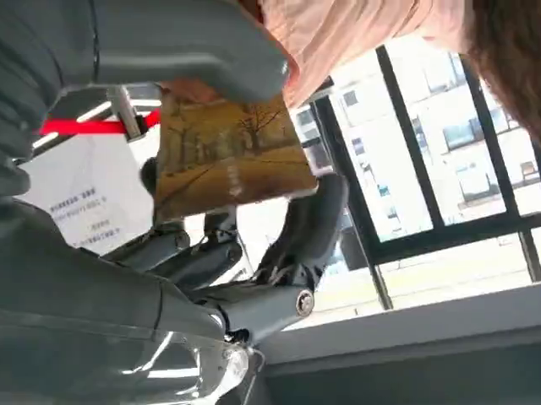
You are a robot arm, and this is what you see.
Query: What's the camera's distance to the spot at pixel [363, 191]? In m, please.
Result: Close to 3.30 m.
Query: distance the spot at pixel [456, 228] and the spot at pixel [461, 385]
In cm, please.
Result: Around 123 cm, point to point.
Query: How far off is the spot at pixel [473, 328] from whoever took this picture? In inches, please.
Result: The spot at pixel [473, 328] sits about 108 in away.
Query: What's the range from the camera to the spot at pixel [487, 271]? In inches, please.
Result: I'd say 121 in.
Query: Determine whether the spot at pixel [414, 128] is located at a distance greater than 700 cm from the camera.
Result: No
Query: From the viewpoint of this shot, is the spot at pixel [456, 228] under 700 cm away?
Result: Yes
